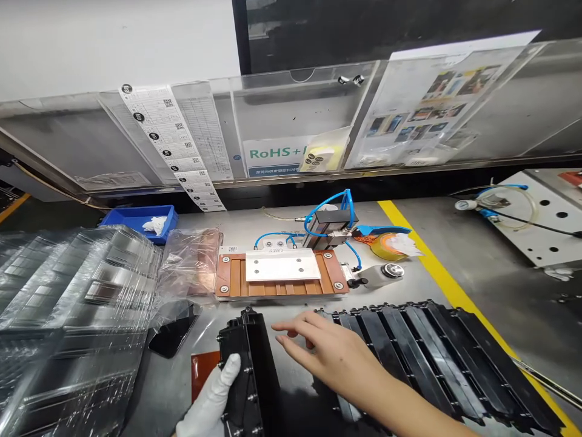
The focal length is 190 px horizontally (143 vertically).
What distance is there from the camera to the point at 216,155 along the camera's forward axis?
1.519 ft

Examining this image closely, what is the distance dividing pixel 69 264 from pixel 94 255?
0.06 metres

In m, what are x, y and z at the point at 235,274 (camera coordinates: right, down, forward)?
(-0.136, 0.185, 0.456)

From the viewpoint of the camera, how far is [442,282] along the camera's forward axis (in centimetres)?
61.0

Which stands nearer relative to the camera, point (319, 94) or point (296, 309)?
point (319, 94)

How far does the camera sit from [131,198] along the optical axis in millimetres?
968

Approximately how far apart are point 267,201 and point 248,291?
1509 mm

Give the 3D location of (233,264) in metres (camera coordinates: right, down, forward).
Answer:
(-0.148, 0.156, 0.475)

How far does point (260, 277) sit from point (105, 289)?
0.33 metres

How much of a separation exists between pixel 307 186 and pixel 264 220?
4.116ft

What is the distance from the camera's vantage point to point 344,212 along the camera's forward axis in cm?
45.9

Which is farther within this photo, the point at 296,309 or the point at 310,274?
the point at 296,309

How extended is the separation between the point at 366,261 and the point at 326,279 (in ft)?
0.68

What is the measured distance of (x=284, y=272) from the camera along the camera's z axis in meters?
0.45

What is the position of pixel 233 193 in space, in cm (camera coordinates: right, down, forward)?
(-52.8, -31.2, 168.6)

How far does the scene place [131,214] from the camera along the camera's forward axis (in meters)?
0.63

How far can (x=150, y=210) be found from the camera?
617 mm

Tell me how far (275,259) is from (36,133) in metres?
0.67

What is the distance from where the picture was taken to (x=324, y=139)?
0.47m

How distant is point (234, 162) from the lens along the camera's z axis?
496mm
